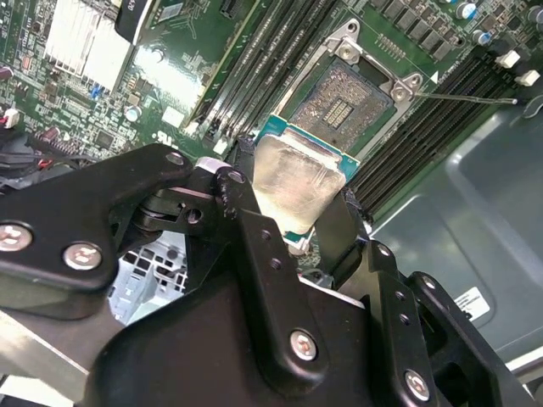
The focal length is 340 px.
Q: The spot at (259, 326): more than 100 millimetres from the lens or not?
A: no
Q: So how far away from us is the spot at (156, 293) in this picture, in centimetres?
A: approx. 23.1 centimetres
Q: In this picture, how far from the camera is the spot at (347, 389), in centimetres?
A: approx. 6.6 centimetres
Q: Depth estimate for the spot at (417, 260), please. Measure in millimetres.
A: approx. 234 millimetres
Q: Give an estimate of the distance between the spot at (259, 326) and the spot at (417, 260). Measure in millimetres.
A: approx. 200 millimetres
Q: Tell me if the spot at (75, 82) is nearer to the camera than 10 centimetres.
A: no
